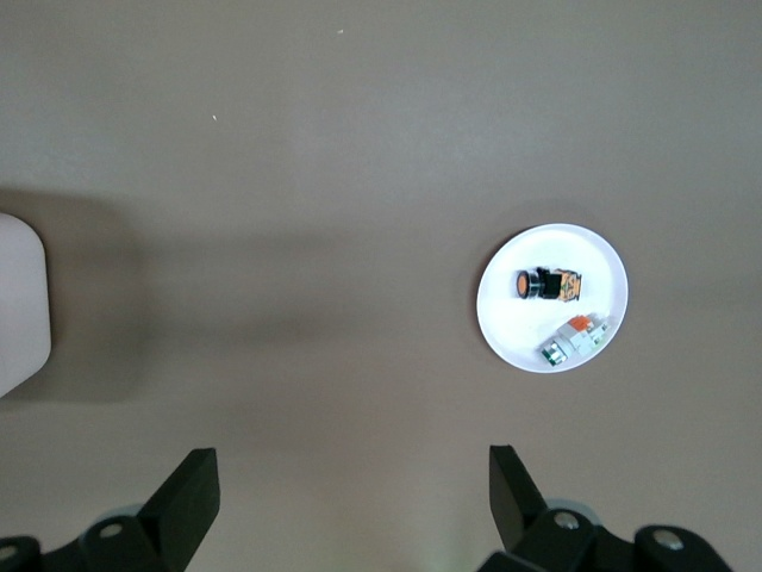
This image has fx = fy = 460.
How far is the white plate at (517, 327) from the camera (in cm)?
54.6
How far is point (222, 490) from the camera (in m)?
0.612
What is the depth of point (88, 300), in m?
0.549
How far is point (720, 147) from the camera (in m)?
0.538
